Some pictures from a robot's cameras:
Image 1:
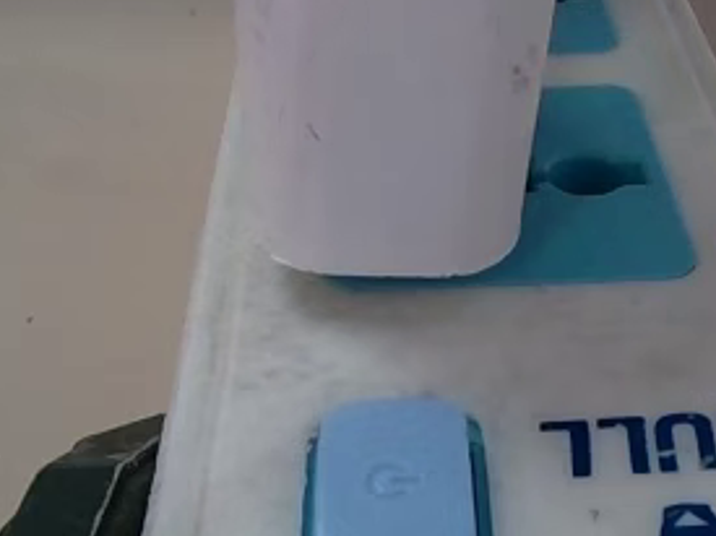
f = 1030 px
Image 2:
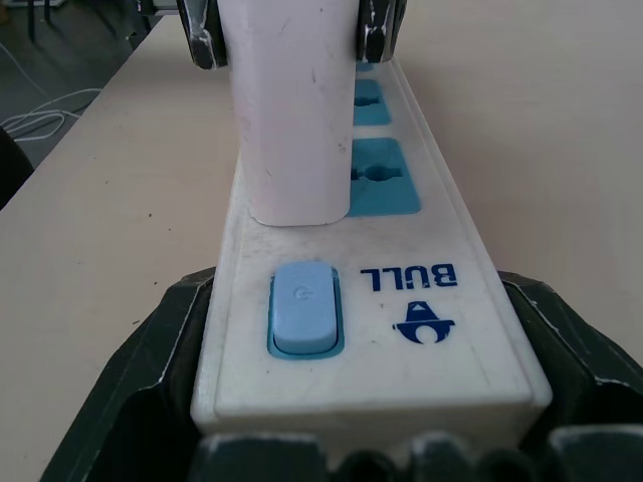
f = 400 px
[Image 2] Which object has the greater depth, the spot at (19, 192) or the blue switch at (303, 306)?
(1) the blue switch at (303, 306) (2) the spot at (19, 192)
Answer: (2) the spot at (19, 192)
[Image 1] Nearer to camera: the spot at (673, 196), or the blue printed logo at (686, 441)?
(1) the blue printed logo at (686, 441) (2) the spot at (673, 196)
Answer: (1) the blue printed logo at (686, 441)
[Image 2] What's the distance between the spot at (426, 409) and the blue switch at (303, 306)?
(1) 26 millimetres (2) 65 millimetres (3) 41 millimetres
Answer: (1) 26 millimetres
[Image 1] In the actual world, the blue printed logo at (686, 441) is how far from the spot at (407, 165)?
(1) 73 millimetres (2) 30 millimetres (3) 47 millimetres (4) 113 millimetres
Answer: (2) 30 millimetres
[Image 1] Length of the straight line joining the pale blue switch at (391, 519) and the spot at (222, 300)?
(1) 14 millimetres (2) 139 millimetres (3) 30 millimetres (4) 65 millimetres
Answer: (3) 30 millimetres
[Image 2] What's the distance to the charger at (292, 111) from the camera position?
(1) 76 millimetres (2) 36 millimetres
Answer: (1) 76 millimetres
